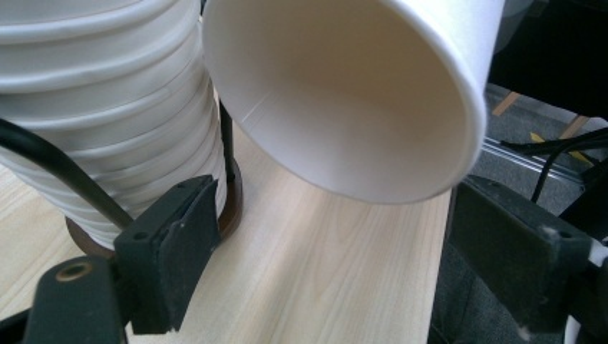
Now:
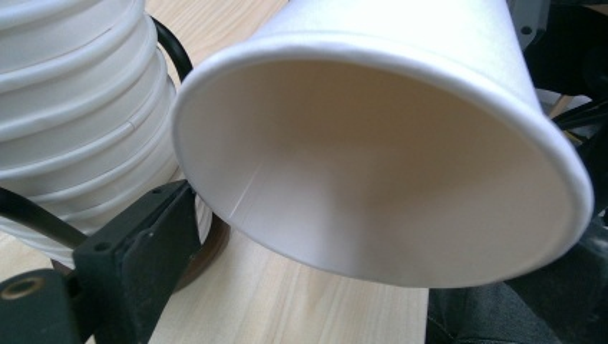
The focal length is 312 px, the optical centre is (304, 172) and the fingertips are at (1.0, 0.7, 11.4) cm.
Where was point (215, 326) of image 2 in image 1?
[221, 303]
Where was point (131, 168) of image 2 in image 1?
[162, 134]
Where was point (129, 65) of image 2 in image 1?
[175, 28]
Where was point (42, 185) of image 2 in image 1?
[78, 140]
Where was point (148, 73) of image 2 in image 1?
[190, 40]
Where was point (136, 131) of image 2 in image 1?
[173, 96]
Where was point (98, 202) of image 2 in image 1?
[127, 165]
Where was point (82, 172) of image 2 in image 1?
[117, 132]
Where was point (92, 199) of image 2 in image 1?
[122, 162]
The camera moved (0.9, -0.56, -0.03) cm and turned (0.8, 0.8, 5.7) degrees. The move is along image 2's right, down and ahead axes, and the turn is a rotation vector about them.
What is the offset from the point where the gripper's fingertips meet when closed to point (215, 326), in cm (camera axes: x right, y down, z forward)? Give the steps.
In image 1: (221, 303)
Lens distortion: small
With the camera's turn undone = (221, 303) rotated by (-0.8, -0.8, -5.7) degrees = (230, 317)
Shift in x = 230 - 215 = 15 px
Pixels from centre = 230 - 304 = -74 px
Depth = (focal length * move right - pixels from centre * move ahead) / shift = (312 * 0.9 - (-74) * (-0.03)) / 15 = (280.8 - 2.22) / 15 = 278.58 / 15 = 18.6 cm
Right of the camera = (x - centre x) * depth / focal length = (215 - 304) * 18.6 / 312 = -5.3 cm
Down from the camera = (y - centre y) * depth / focal length = (326 - 172) * 18.6 / 312 = 9.2 cm
From the fingertips = (right, down, depth) - fingertips = (-5.3, 9.2, 18.6) - (1.0, 0.7, 11.4) = (-6.3, 8.5, 7.2) cm
Between the fingers? no
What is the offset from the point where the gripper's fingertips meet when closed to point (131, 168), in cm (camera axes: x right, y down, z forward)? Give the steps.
In image 1: (162, 134)
Lens distortion: small
With the camera's turn undone = (162, 134) rotated by (-0.8, -0.8, -5.7) degrees = (154, 153)
Shift in x = 154 - 131 = 23 px
Pixels from centre = 154 - 304 = -150 px
Depth = (focal length * move right - pixels from centre * move ahead) / shift = (312 * 0.9 - (-150) * (-0.03)) / 23 = (280.8 - 4.5) / 23 = 276.3 / 23 = 12.0 cm
Right of the camera = (x - centre x) * depth / focal length = (131 - 304) * 12.0 / 312 = -6.7 cm
Down from the camera = (y - centre y) * depth / focal length = (168 - 172) * 12.0 / 312 = -0.2 cm
From the fingertips = (right, down, depth) - fingertips = (-6.7, -0.2, 12.0) - (1.0, 0.7, 11.4) = (-7.7, -0.9, 0.6) cm
Between the fingers? no
